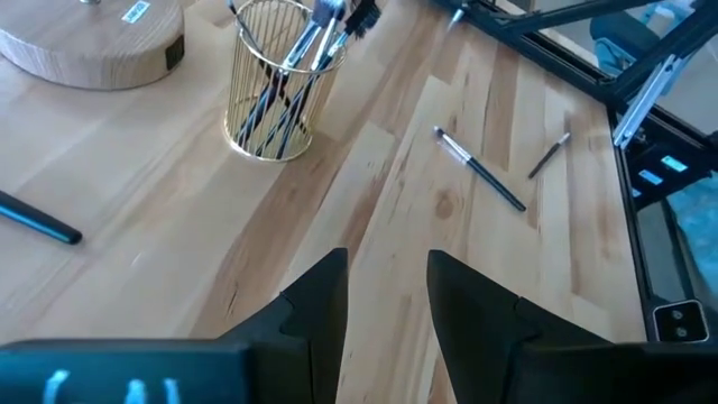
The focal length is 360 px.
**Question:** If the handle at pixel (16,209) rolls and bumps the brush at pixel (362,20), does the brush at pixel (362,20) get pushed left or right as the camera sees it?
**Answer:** right

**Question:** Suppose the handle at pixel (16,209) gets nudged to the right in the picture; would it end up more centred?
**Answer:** yes

